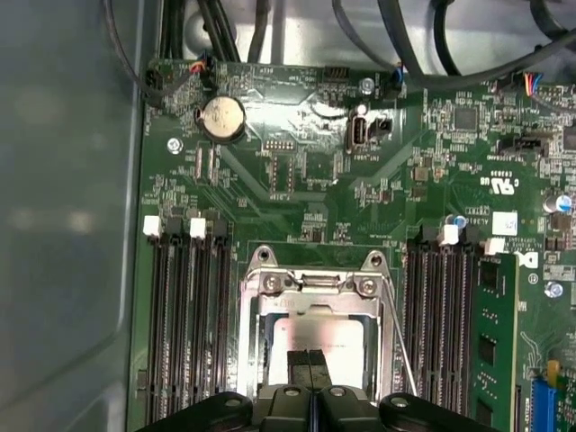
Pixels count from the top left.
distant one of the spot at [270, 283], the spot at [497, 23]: the spot at [497, 23]
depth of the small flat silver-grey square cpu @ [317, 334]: 6.6 inches
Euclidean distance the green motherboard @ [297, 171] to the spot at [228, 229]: 1.8 inches
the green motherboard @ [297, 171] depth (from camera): 7.0 inches
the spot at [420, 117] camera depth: 7.1 inches
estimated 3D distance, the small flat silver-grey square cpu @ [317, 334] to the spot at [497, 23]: 7.7 inches
